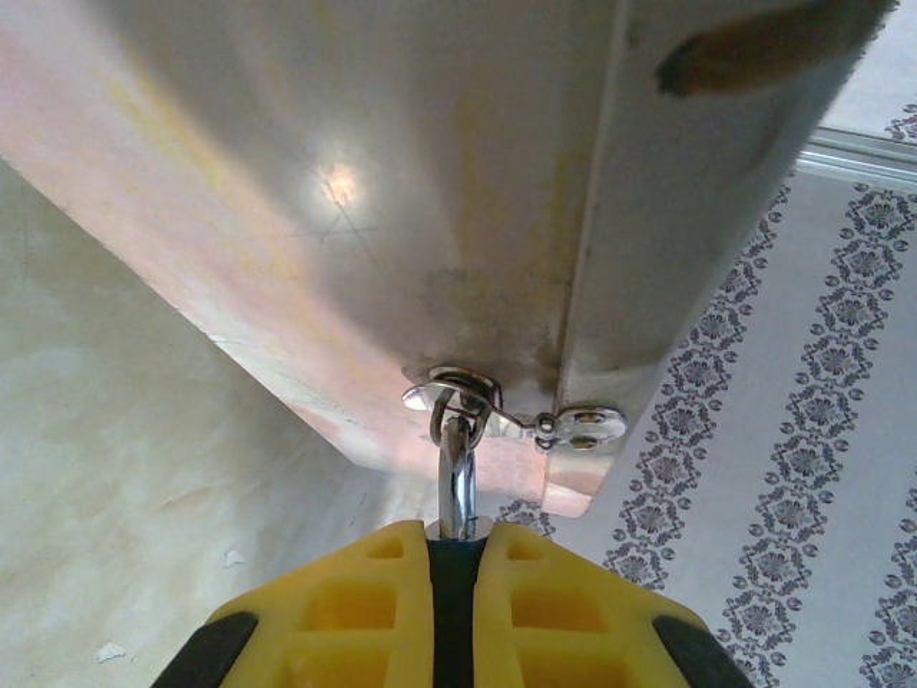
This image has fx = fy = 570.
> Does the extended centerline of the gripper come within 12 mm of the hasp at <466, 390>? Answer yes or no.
No.
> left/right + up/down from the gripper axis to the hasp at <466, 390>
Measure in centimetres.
0.2 to the right; 2.5 up
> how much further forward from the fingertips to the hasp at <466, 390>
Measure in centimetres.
1.1
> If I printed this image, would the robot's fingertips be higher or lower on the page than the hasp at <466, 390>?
Lower.
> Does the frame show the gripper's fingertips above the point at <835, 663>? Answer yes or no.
Yes.
